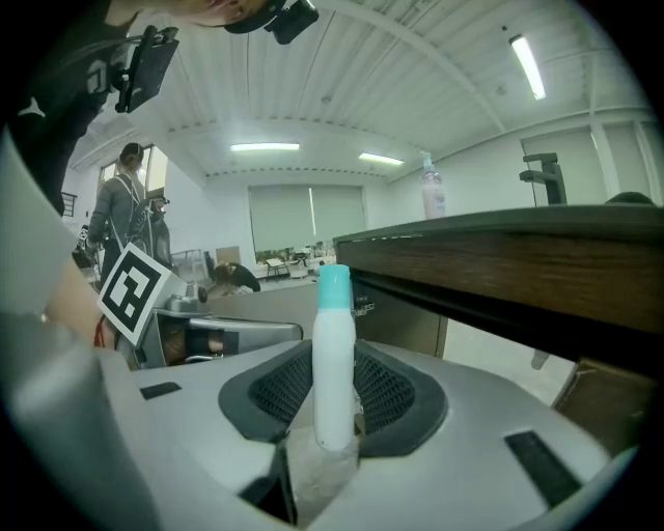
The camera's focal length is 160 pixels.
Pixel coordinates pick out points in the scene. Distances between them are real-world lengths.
**Question:** Measure the straight-line distance from the point at 227,254 to the point at 252,371. Answer in a sentence.
**Answer:** A string stretched from the point at 227,254 to the point at 252,371 would measure 4.27 meters.

**Question:** What's the depth of the point at 352,202 in this frame? Answer in a sentence.
**Answer:** From the look of it, the point at 352,202 is 4.63 meters from the camera.

**Question:** Check which of the point at 273,143 and the point at 231,252 is farther from the camera. Answer in a sentence.
**Answer:** For the point at 273,143 versus the point at 231,252, the deeper object is the point at 231,252.

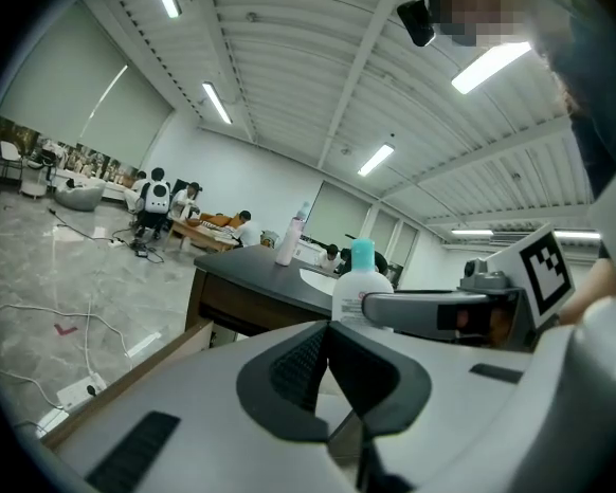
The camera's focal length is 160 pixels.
**Question:** Measure the straight-line distance from the point at 351,112 to the point at 257,219. Answer in a sentence.
**Answer:** A string stretched from the point at 351,112 to the point at 257,219 would measure 3.09 meters.

**Question:** What's the depth of the point at 351,112 in this frame? Answer in a sentence.
**Answer:** From the look of it, the point at 351,112 is 1.93 meters from the camera.

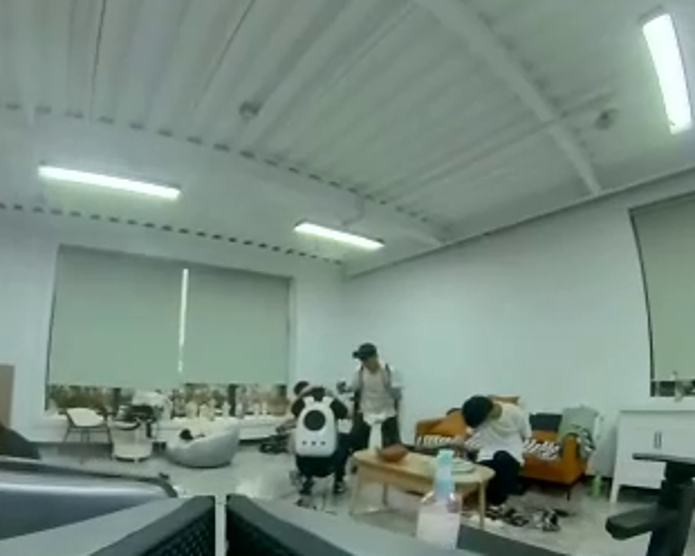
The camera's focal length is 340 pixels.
**Question:** Measure the straight-line distance from the point at 447,281 to the point at 503,507. Answer in a sentence.
**Answer:** A string stretched from the point at 447,281 to the point at 503,507 would measure 2.78 meters.

**Question:** What's the depth of the point at 503,507 in this frame? Answer in a sentence.
**Answer:** From the look of it, the point at 503,507 is 2.32 meters from the camera.

